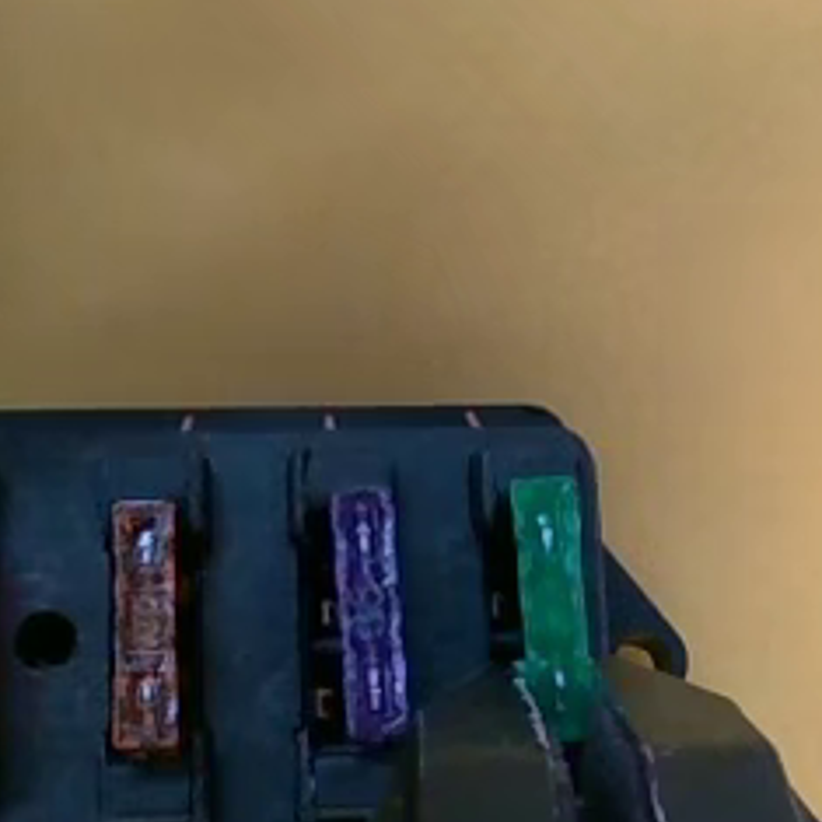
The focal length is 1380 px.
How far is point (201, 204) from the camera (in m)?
0.144
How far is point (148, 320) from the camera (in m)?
0.142
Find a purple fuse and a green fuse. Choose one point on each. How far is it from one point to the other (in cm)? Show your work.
Purple fuse: at (369, 578), depth: about 10.8 cm
Green fuse: at (561, 680), depth: about 10.4 cm
Gap across the image: about 1.7 cm
Depth gap = 10.8 - 10.4 = 0.4 cm
Distance = sqrt(gap across the image^2 + depth gap^2) = sqrt(1.7^2 + 0.4^2) = 1.7 cm
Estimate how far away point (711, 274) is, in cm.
14.6
